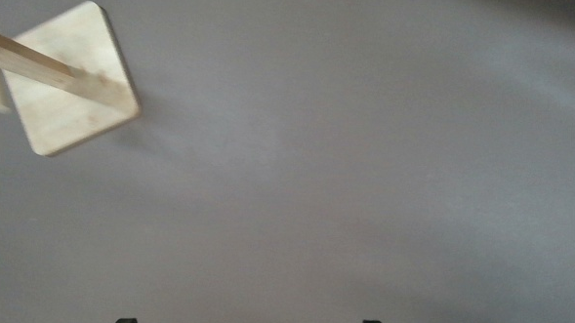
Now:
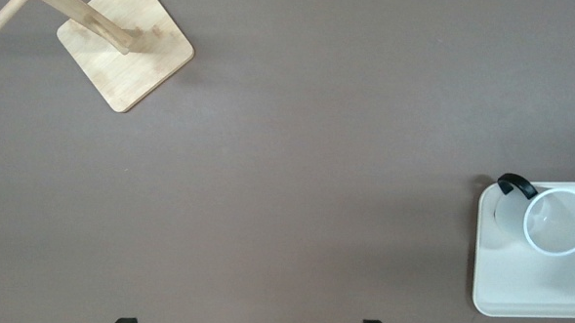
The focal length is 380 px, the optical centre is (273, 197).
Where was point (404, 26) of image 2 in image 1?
[390, 145]
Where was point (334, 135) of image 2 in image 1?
[274, 250]
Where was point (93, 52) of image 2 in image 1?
[28, 80]
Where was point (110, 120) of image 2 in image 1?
[29, 161]
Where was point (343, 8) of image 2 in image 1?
[322, 105]
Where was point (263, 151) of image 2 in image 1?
[187, 245]
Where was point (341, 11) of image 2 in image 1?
[318, 107]
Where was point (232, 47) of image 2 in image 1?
[183, 116]
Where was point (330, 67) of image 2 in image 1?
[289, 170]
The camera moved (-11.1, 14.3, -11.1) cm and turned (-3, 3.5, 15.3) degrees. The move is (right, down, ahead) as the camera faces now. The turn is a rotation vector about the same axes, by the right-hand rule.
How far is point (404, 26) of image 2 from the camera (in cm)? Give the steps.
Same point in image 1: (390, 145)
Lens distortion: small
Corrected for the turn = (390, 145) rotated by (3, -3.5, -15.3) degrees = (346, 100)
Parallax in y = 100 - 26 = 74 px
Pixels from centre = 100 - 197 = -97 px
Depth = (focal length * move down - pixels from centre * move ahead) / parallax = (380 * 14.3 - (-97) * (-11.1)) / 74 = (5434 - 1076.7) / 74 = 4357.3 / 74 = 58.9 cm
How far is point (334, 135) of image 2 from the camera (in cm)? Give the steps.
Same point in image 1: (274, 250)
Lens distortion: small
Corrected for the turn = (274, 250) rotated by (3, -3.5, -15.3) degrees = (262, 231)
Parallax in y = 231 - 135 = 96 px
Pixels from centre = 231 - 197 = 34 px
Depth = (focal length * move down - pixels from centre * move ahead) / parallax = (380 * 14.3 - 34 * (-11.1)) / 96 = (5434 - (-377.4)) / 96 = 5811.4 / 96 = 60.5 cm
